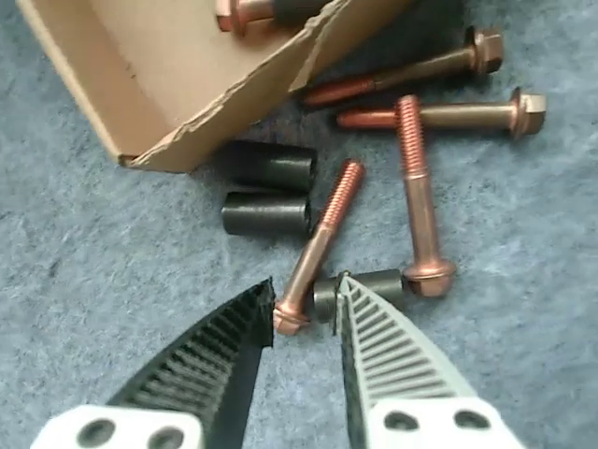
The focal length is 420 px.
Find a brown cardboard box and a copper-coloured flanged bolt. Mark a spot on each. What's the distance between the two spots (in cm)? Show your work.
Brown cardboard box: at (140, 85), depth: about 19.1 cm
Copper-coloured flanged bolt: at (322, 233), depth: about 16.9 cm
Difference across the image: about 10.4 cm
Depth difference = 19.1 - 16.9 = 2.2 cm
Distance = sqrt(difference across the image^2 + depth difference^2) = sqrt(10.4^2 + 2.2^2) = 10.6 cm
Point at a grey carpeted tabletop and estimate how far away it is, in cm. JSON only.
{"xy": [84, 243], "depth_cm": 20.1}
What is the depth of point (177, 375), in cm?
8.9
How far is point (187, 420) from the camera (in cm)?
7.4
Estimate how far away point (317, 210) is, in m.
0.179
